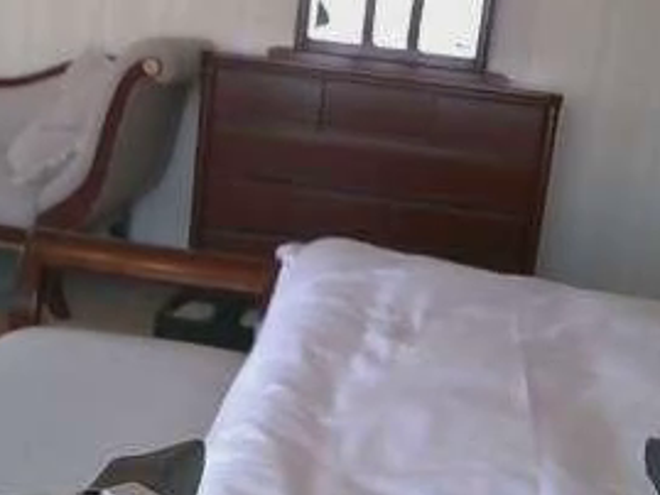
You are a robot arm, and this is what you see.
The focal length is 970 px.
1. I'd like the distance from the camera to point column 234, row 50.
Around 3.58 m.
2. How much is the distance from point column 234, row 50 to point column 408, row 72?
Around 0.75 m.
3. When you look at this photo, can you tell me which of the two, point column 624, row 319 or point column 408, row 72, is positioned farther away from the camera that took it?
Point column 408, row 72.
